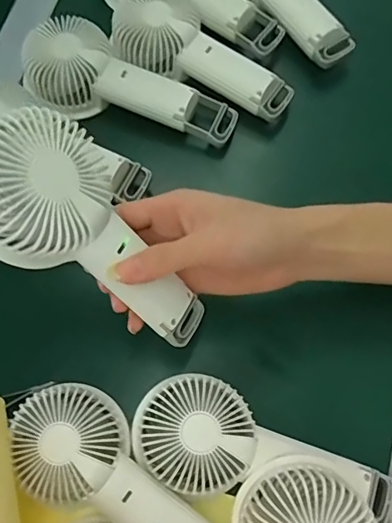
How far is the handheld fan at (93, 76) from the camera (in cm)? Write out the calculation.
Endpoints: (23, 41), (226, 143)
Actual size ≈ 20.5 cm
Size in the image = √((226 − 23)² + (143 − 41)²) = 227 px
Focal length ≈ 460 px
Depth = focal length × actual size ÷ size in the image = 460 × 20.5 ÷ 227 = 41.5 cm
